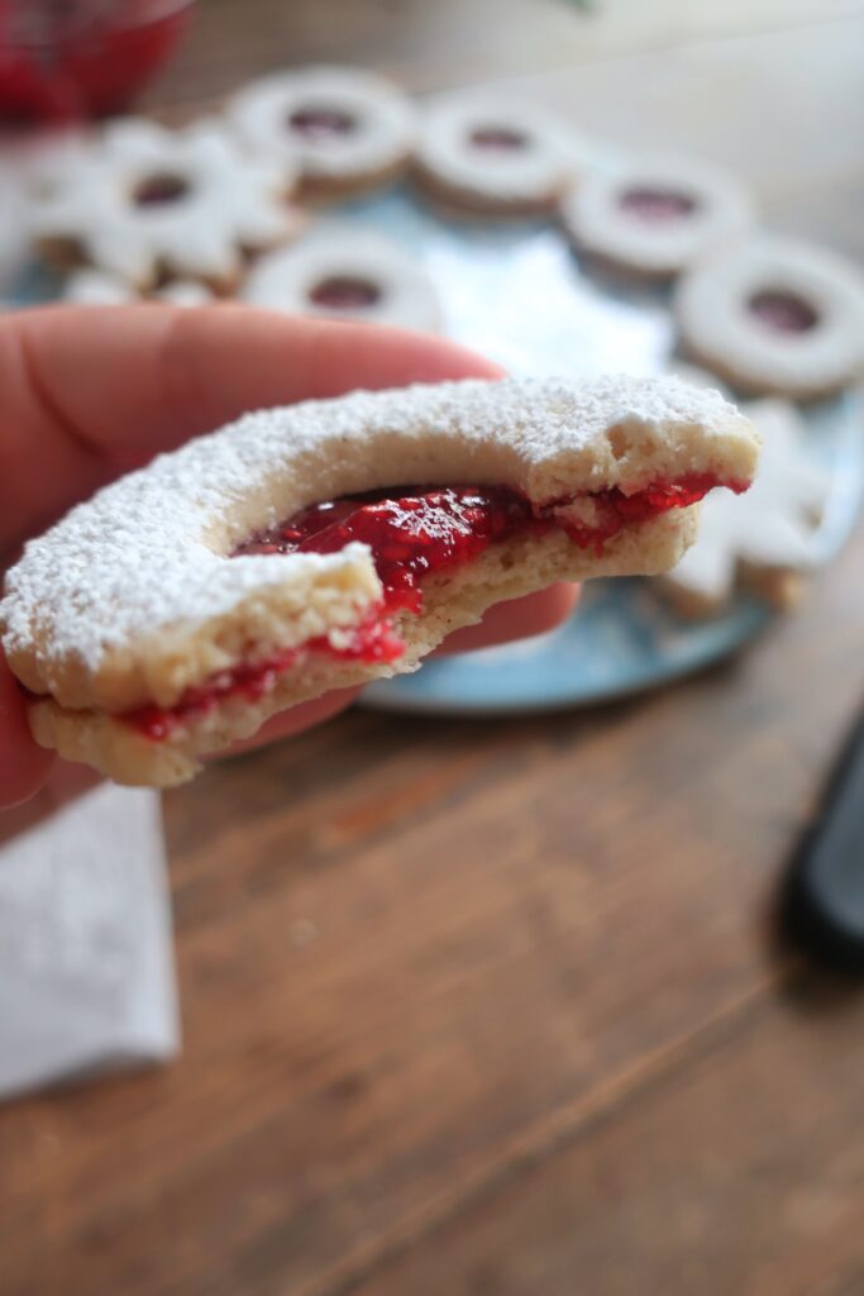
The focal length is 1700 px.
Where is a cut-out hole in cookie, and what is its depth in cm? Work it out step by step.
Pixel: (657, 204)
Edge pixels: (617, 201), (697, 208)
Size in pixels = √((697 - 617)² + (208 - 201)²) = 80 px
Real size ≈ 2.1 cm
Distance = focal length · real size / size in pixels = 1700 · 2.1 / 80 = 44.6 cm
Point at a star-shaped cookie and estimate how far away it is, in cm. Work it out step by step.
Pixel: (757, 523)
Edge pixels: (710, 613), (806, 429)
Size in pixels = √((806 - 710)² + (613 - 429)²) = 208 px
Real size ≈ 4.3 cm
Distance = focal length · real size / size in pixels = 1700 · 4.3 / 208 = 35.1 cm
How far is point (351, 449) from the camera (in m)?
0.258
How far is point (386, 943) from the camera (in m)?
0.306
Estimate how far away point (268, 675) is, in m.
0.230
